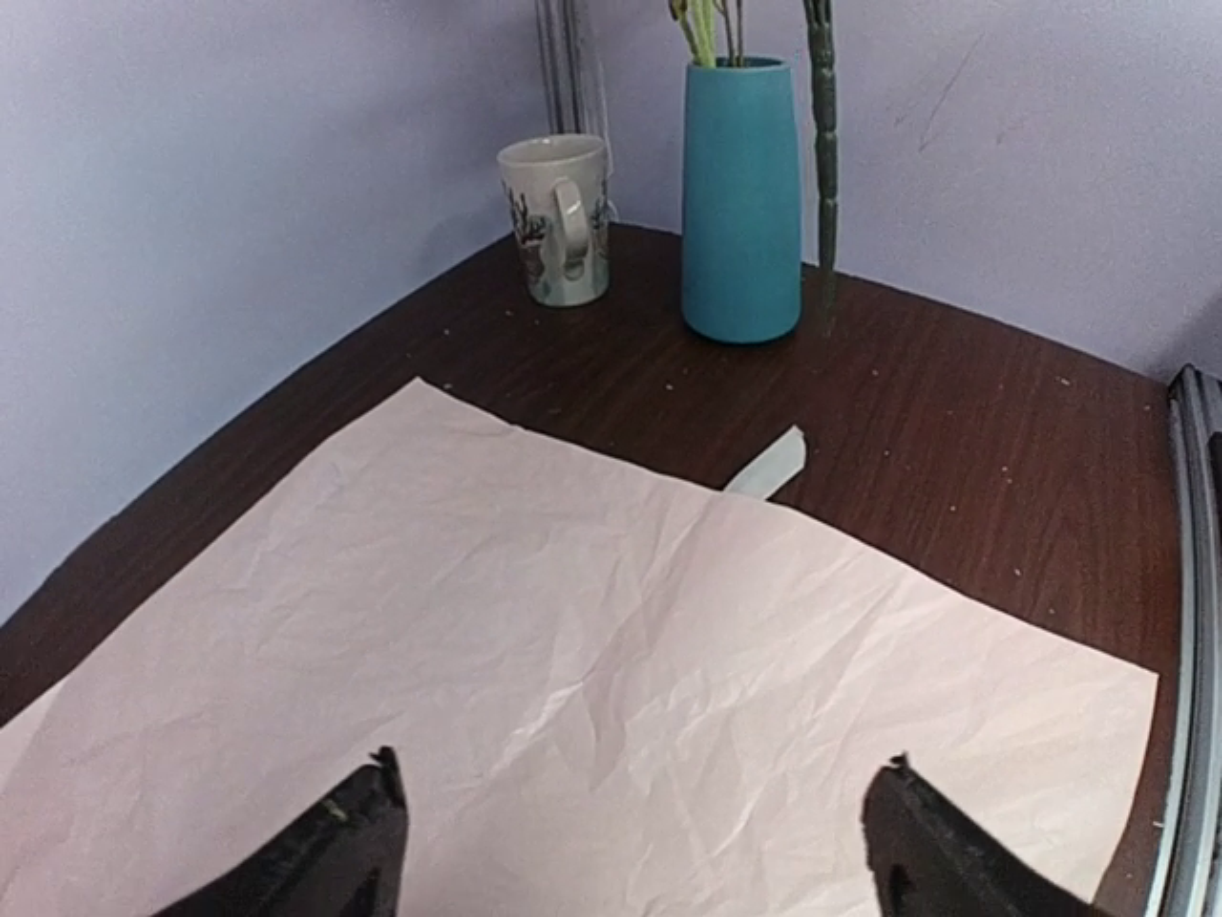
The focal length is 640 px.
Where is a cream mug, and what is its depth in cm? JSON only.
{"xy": [554, 176], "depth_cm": 46.4}
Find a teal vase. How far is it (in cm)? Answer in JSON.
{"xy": [739, 123], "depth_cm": 37.5}
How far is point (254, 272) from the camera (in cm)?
46.2
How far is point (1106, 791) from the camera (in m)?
0.208
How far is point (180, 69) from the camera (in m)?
0.331
